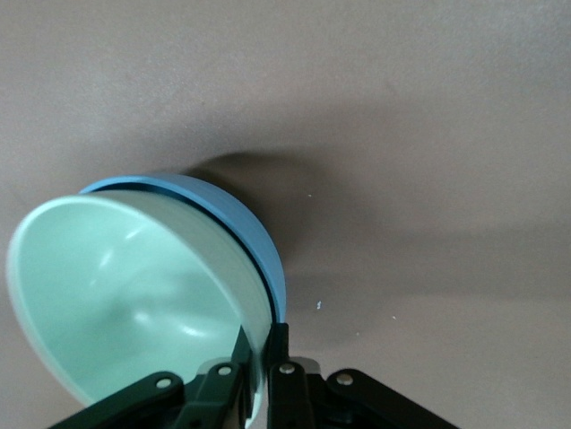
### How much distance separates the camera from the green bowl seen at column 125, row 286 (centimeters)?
Roughly 20.2 centimetres from the viewpoint.

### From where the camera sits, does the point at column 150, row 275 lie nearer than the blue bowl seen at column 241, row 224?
no

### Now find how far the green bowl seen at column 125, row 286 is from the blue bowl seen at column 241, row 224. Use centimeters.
Straight line: 9.2 centimetres.

